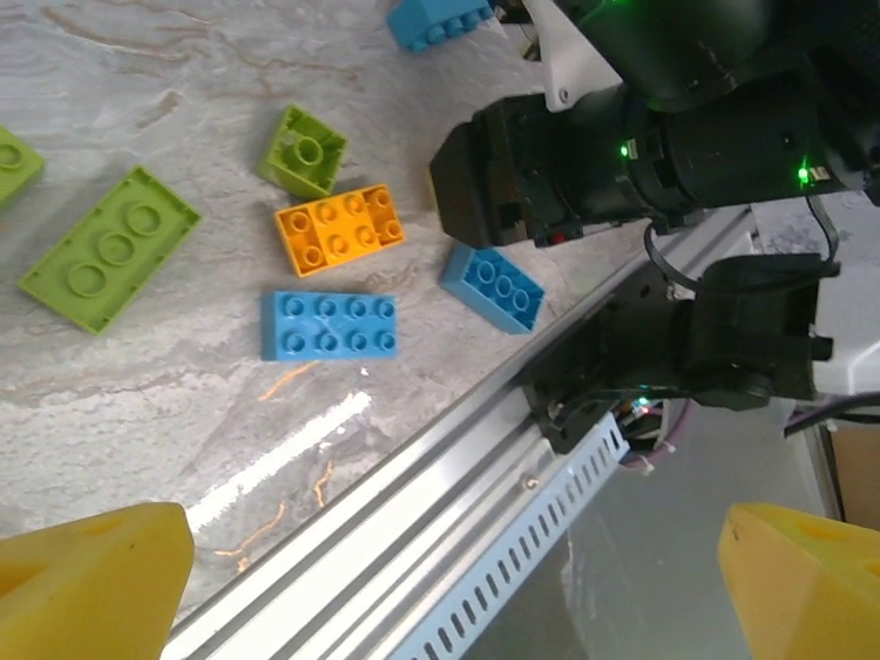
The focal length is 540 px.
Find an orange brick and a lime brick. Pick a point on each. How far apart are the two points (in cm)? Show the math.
Orange brick: at (340, 228), depth: about 26.1 cm
Lime brick: at (305, 150), depth: about 25.4 cm
Difference across the image: about 3.9 cm
Depth difference = 26.1 - 25.4 = 0.7 cm
Distance = sqrt(difference across the image^2 + depth difference^2) = sqrt(3.9^2 + 0.7^2) = 4.0 cm
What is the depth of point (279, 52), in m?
0.266
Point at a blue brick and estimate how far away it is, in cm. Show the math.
Pixel: (332, 326)
Edge pixels: (261, 326), (396, 326)
Size in the image = 396 - 261 = 135 px
Actual size: about 6.6 cm
Depth = focal length * actual size / size in the image = 540 * 6.6 / 135 = 26.4 cm
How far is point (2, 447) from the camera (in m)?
0.193
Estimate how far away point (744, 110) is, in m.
0.165
